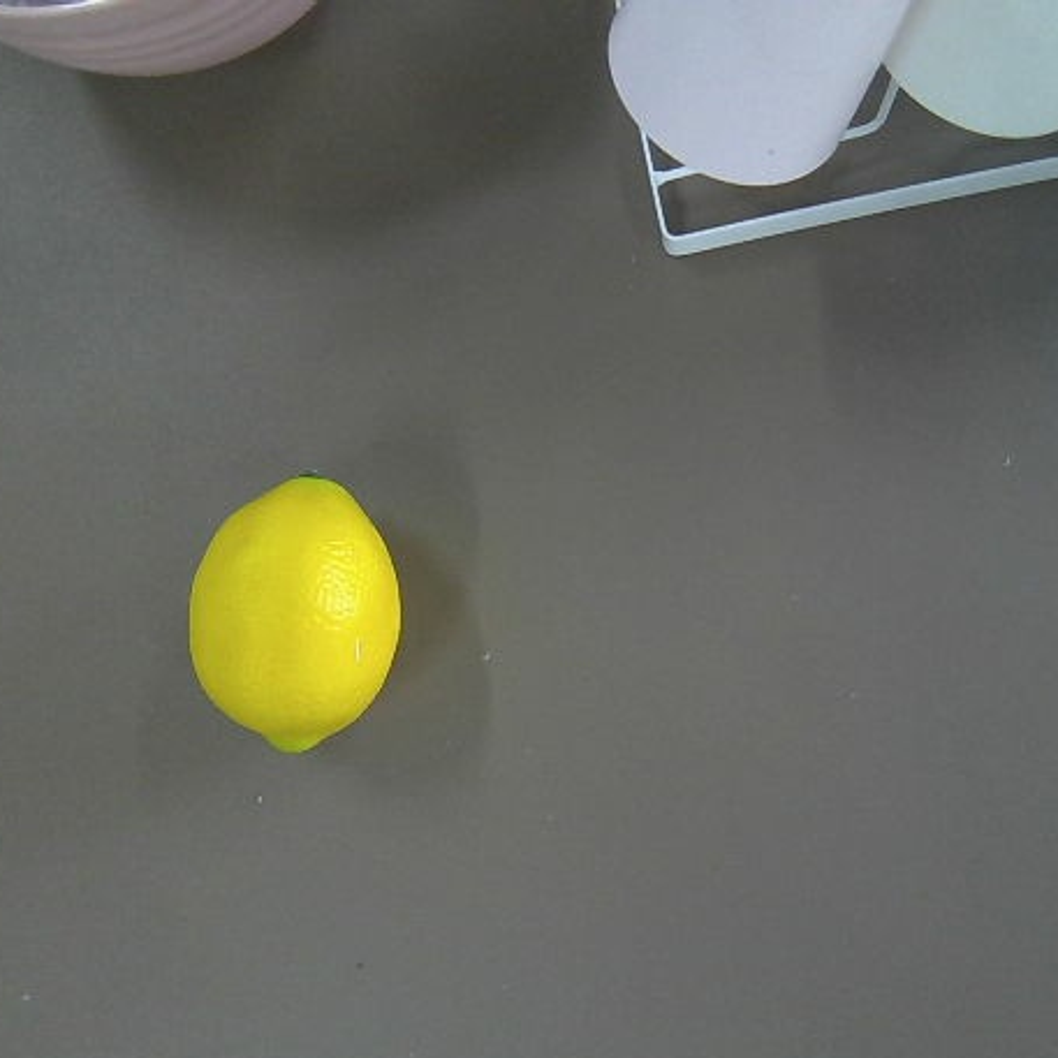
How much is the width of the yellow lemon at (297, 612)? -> 0.072 m
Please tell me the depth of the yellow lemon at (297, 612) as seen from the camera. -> 0.336 m
